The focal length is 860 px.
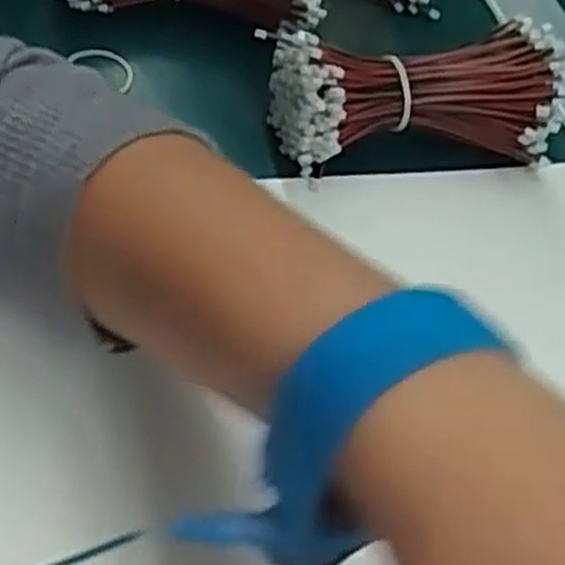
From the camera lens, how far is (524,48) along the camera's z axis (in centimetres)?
37.7

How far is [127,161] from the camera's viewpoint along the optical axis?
0.771 ft

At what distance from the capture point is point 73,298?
25.3 centimetres

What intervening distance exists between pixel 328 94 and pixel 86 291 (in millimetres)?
151

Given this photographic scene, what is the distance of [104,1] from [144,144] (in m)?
0.195

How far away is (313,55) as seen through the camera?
1.164 feet

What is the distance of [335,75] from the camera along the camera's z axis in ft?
1.148

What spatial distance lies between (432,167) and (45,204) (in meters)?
0.206

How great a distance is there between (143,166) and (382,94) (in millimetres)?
166

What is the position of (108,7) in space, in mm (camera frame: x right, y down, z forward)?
(-85, -135, 406)

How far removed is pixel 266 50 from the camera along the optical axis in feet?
1.255

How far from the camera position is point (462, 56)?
37.4 cm

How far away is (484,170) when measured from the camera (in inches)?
15.67

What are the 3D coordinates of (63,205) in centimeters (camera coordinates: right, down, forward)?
(-6.2, -2.2, 23.8)

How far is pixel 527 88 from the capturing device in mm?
374

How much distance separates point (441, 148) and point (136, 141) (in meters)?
0.191

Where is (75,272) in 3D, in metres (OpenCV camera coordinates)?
(-0.059, -0.003, 0.241)
